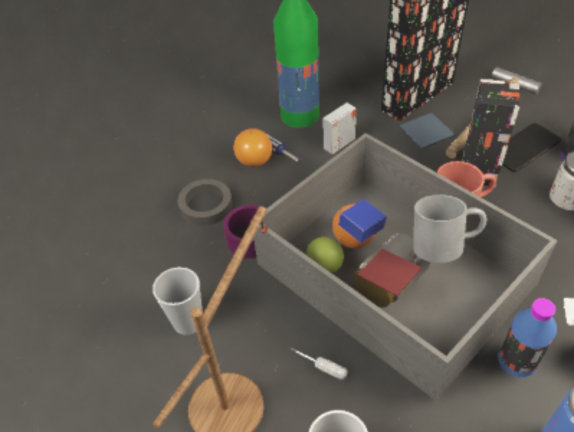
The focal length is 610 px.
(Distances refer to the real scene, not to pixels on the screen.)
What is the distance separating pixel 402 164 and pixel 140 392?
0.61 meters

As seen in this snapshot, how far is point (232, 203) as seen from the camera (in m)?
1.22

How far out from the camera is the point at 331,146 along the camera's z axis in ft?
4.24

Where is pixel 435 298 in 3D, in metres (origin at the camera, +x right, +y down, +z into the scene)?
(0.258, 0.144, 1.040)

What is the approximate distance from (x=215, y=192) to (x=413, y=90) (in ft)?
1.60

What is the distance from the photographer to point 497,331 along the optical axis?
993mm

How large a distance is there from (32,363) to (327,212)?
0.59m

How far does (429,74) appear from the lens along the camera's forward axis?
1.35 m

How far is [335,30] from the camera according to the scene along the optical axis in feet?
5.34

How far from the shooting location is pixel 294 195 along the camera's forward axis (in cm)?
107.4

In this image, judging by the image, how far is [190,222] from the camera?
1.19 meters

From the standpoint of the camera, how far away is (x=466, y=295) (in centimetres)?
104.1

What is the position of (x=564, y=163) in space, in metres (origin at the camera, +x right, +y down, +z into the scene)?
(0.514, -0.097, 1.121)

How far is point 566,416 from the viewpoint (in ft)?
2.51

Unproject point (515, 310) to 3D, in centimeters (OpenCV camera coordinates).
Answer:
(39.1, 16.1, 101.9)

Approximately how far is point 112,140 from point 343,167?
54.9 cm
